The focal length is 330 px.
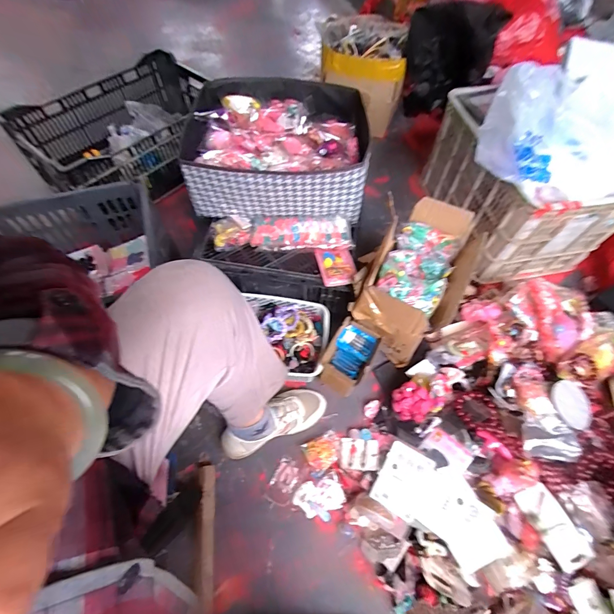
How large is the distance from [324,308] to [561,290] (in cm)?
69.8

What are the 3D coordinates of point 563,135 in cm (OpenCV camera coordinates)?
(58.3, -39.0, 74.6)

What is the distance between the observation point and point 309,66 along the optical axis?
1564mm

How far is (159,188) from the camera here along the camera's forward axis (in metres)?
1.154

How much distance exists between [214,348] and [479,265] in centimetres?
82.6

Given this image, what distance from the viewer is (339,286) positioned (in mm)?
738

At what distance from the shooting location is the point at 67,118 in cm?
115.9

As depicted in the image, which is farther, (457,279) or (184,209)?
(184,209)

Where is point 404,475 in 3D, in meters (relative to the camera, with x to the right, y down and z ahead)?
(0.201, 0.348, 0.677)

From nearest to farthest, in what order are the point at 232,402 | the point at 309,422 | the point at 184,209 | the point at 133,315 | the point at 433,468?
the point at 133,315 < the point at 232,402 < the point at 433,468 < the point at 309,422 < the point at 184,209

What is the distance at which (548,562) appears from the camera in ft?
1.990

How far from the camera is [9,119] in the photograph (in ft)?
3.488

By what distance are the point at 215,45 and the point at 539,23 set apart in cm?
165.2

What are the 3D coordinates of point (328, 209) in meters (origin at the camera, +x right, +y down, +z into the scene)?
(0.051, -0.230, 0.774)

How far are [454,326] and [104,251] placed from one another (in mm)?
988

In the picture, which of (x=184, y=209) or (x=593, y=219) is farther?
(x=184, y=209)

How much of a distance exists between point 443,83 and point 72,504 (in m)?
1.594

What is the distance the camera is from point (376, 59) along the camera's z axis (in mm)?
1103

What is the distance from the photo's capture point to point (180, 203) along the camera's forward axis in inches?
44.36

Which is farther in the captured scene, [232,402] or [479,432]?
[479,432]

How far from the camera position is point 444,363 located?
0.775 metres

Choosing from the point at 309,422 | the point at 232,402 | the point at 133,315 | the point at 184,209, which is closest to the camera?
the point at 133,315

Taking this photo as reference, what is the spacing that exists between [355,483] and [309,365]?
10.64 inches
